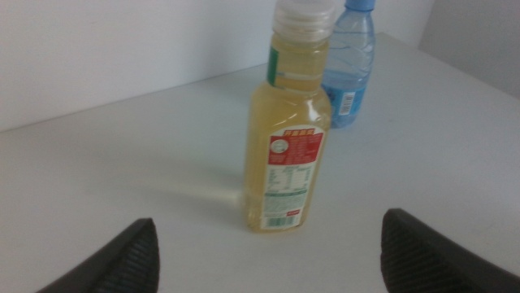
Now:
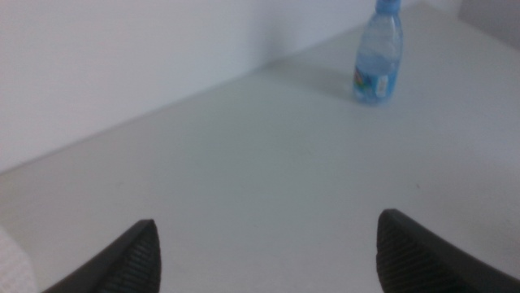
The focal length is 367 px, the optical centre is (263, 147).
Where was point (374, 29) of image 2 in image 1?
[342, 32]
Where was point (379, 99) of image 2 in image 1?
[342, 120]
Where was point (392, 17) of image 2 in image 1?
[364, 19]
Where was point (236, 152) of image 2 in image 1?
[156, 176]
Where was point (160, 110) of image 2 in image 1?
[57, 118]
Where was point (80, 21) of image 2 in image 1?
out of view
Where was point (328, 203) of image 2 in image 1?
[281, 248]
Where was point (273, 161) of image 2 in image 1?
[206, 189]
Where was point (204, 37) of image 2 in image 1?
[127, 27]
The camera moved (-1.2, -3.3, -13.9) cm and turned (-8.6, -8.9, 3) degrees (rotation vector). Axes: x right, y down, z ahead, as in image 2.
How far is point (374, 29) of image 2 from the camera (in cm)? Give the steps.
Match in image 1: (342, 32)
Lens distortion: small
Corrected for the turn = (342, 32) rotated by (8.6, 8.9, -3) degrees = (403, -46)
Shift in y = -46 - 29 = -75 px
Pixels from centre = -46 - 147 = -193 px
Depth = (focal length * move down - pixels from centre * move ahead) / shift = (367 * (-3.3) - (-193) * (-13.9)) / (-75) = (-1211.1 - 2682.7) / (-75) = -3893.8 / (-75) = 51.9 cm
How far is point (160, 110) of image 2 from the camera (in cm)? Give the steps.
Match in image 1: (57, 118)
Lens distortion: small
Corrected for the turn = (57, 118) rotated by (8.6, 8.9, -3) degrees = (121, 74)
Shift in x = 121 - 160 = -39 px
Pixels from centre = 121 - 263 = -142 px
Depth = (focal length * move right - pixels from centre * move ahead) / shift = (367 * (-1.2) - (-142) * (-13.9)) / (-39) = (-440.4 - 1973.8) / (-39) = -2414.2 / (-39) = 61.9 cm
